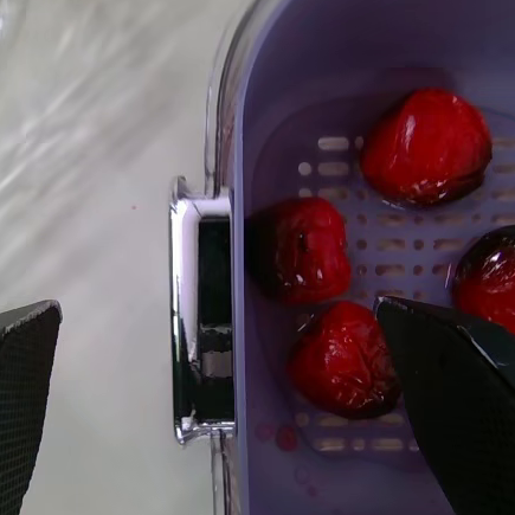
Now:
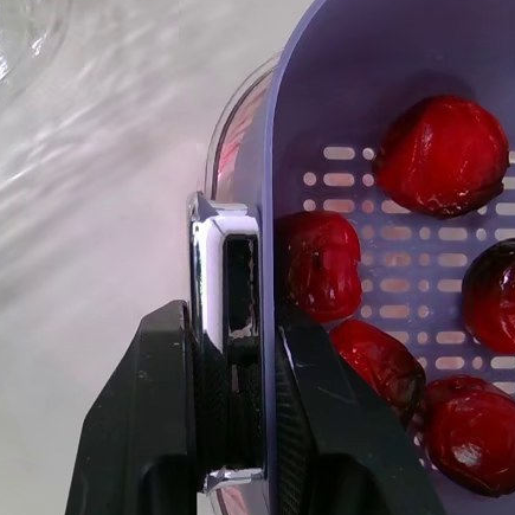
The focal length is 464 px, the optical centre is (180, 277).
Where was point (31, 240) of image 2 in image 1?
[34, 253]
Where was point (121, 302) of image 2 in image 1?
[147, 310]
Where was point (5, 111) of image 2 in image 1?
out of view
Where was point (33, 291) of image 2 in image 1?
hidden
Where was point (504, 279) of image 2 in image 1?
moved
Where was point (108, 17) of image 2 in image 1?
out of view
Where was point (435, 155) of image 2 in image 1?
moved
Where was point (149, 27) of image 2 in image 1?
out of view
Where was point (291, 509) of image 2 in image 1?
on the gripper
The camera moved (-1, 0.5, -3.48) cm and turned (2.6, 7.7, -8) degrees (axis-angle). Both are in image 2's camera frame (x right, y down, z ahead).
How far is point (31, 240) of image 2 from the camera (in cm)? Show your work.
Match in image 1: (34, 253)
Lens distortion: small
Without the rotation = (34, 253) rotated by (-2.6, -7.7, 8) degrees = (-34, 248)
Parallax in x = -34 - 31 = -65 px
Pixels from centre = -34 - 180 = -214 px
Depth = (focal length * move right - pixels from centre * move ahead) / parallax = (464 * (-1) - (-214) * (-3.48)) / (-65) = (-464 - 744.72) / (-65) = -1208.72 / (-65) = 18.6 cm
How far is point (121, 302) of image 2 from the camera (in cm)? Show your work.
Match in image 1: (147, 310)
Lens distortion: small
Without the rotation = (147, 310) rotated by (-2.6, -7.7, 8) degrees = (77, 323)
Parallax in x = 77 - 121 = -44 px
Pixels from centre = 77 - 180 = -103 px
Depth = (focal length * move right - pixels from centre * move ahead) / parallax = (464 * (-1) - (-103) * (-3.48)) / (-44) = (-464 - 358.44) / (-44) = -822.44 / (-44) = 18.7 cm
